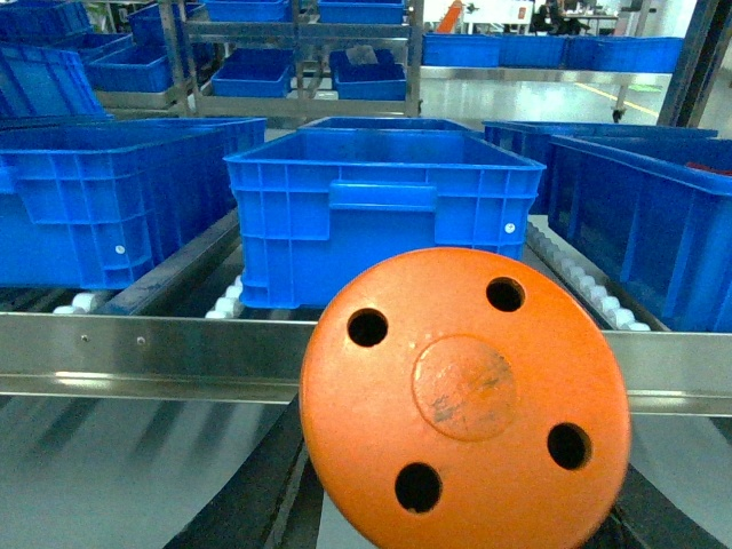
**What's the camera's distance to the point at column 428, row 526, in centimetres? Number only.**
6.2

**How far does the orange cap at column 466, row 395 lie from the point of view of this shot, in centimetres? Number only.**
6.4

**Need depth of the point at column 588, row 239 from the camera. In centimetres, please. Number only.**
72.9

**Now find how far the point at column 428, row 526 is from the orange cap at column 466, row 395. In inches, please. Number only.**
0.7

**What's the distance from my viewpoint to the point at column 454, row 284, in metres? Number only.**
0.068

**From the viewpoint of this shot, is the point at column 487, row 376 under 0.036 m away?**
no

